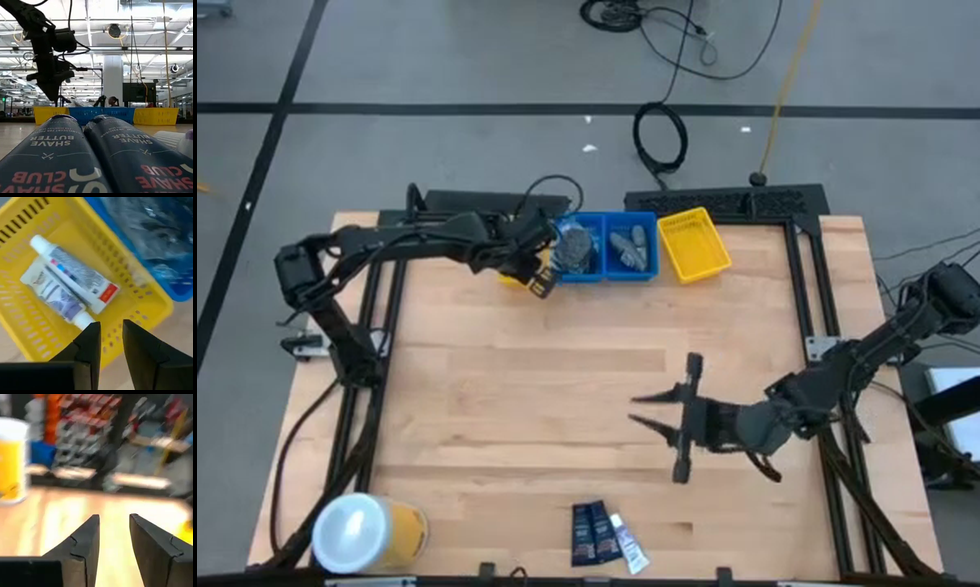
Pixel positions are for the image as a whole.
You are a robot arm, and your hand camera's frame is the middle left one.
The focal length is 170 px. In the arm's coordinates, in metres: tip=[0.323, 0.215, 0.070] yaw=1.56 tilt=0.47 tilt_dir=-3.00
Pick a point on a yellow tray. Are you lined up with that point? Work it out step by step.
Yellow tray: pixel (1, 320)
Where the gripper would land: (109, 321)
Error right in the image ≈ -0.086 m
Error up in the image ≈ 0.003 m
Image right, in the arm's axes = (cos(yaw), sin(yaw)) = (cos(1.56), sin(1.56)) = (0.011, 1.000)
Image up, in the arm's axes = (-sin(yaw), cos(yaw)) = (-1.000, 0.011)
Move = error right * image right + error up * image up = -0.086 * (0.011, 1.000) + 0.003 * (-1.000, 0.011) = (-0.004, -0.086) m
New position = tip + move = (0.323, 0.215) + (-0.004, -0.086) = (0.319, 0.129) m
Length of the move = sqrt((-0.004)^2 + (-0.086)^2) = 0.086 m
Lined up (within 0.02 m)? 0.086 >= 0.02, so no
